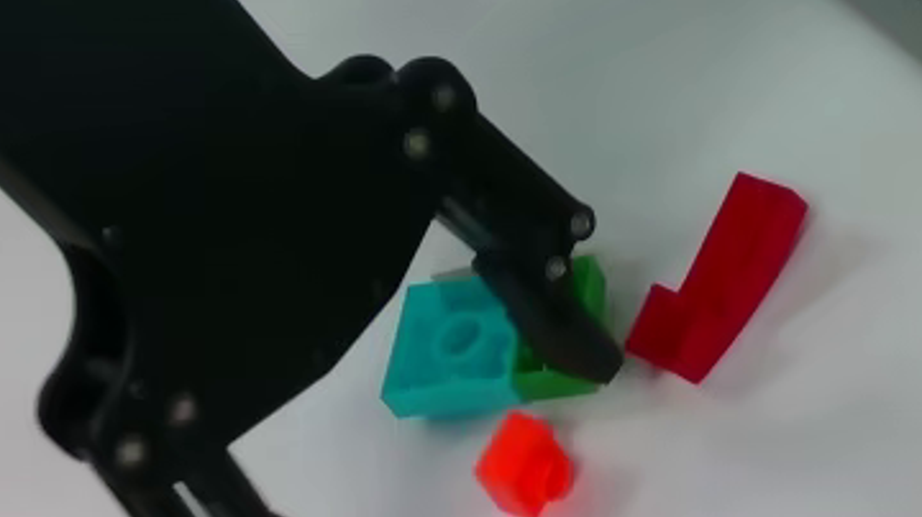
Q1. gripper aperture needed for the small red block at pixel (523, 469) (inches)?
A1. 0.7 inches

